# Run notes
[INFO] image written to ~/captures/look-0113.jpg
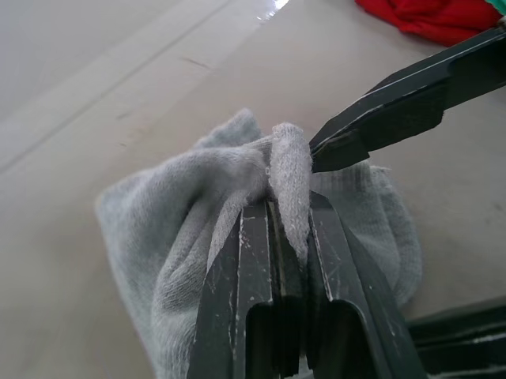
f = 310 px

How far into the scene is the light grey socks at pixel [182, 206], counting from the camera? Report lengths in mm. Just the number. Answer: 98
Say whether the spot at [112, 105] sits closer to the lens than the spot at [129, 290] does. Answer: No.
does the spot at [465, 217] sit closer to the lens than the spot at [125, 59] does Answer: Yes.
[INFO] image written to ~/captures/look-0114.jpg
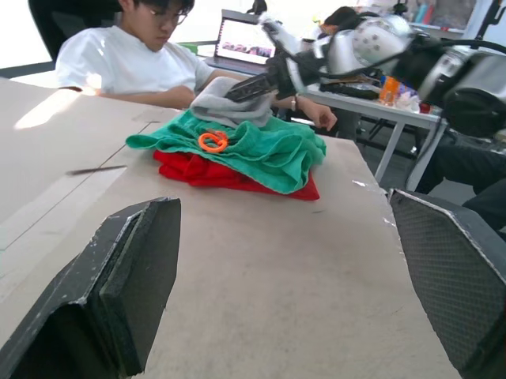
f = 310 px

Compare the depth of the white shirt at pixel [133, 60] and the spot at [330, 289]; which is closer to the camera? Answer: spot at [330, 289]
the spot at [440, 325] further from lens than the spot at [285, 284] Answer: No.
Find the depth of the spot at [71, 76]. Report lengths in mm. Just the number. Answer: 798
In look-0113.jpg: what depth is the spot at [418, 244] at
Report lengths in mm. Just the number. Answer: 129
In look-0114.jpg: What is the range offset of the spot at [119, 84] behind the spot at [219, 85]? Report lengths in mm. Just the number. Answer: 387
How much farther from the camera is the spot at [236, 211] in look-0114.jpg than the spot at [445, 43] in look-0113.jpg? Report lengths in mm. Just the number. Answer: 137
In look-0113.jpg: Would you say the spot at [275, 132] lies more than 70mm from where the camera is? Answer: Yes.
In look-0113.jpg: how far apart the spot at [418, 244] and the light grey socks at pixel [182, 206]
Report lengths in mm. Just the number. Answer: 98
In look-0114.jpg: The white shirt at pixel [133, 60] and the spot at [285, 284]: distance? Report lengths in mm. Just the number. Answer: 830
